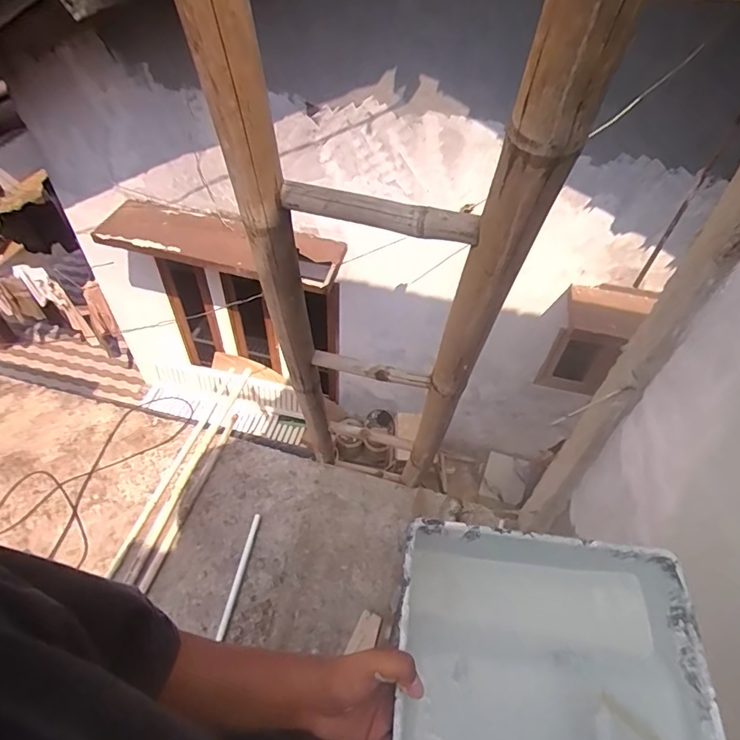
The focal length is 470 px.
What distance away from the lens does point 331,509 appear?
5.481 feet

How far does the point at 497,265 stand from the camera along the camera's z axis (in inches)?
22.34

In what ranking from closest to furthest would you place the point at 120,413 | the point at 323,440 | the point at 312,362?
the point at 312,362
the point at 323,440
the point at 120,413

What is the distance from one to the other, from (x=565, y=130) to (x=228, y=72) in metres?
0.32

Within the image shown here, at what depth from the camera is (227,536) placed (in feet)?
5.19

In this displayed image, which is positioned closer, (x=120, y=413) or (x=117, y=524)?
(x=117, y=524)

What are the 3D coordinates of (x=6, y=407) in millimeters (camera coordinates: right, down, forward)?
(-1485, 152, 1931)

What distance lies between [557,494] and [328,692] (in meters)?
1.06

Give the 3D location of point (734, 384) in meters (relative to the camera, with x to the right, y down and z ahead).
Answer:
(0.526, 0.021, 0.682)

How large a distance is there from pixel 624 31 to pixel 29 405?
229.8 centimetres

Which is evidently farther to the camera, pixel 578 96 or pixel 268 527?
pixel 268 527

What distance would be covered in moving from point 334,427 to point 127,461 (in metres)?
0.87

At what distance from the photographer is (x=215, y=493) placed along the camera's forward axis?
5.556 ft

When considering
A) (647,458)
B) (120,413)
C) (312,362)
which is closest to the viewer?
(647,458)

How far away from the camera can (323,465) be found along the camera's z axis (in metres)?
1.79

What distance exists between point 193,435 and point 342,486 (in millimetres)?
618

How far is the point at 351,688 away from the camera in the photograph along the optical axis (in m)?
0.40

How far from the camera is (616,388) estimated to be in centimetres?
101.2

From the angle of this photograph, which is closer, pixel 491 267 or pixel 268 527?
pixel 491 267

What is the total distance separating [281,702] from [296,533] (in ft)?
4.09

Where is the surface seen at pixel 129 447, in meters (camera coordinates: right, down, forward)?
(-0.929, 0.299, 1.823)

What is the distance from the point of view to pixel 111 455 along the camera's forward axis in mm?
1794

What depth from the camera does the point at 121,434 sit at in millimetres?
1853
